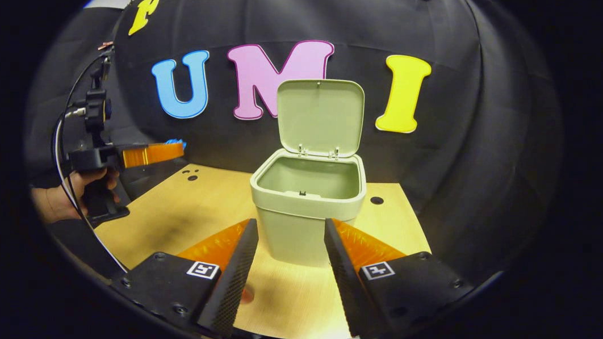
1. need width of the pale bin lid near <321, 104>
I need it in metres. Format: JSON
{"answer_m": 0.190}
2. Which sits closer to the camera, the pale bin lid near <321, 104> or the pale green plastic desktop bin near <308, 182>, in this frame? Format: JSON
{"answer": "pale bin lid"}
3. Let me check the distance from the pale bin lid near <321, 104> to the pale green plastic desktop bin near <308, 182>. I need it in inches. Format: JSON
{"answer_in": 9.7}
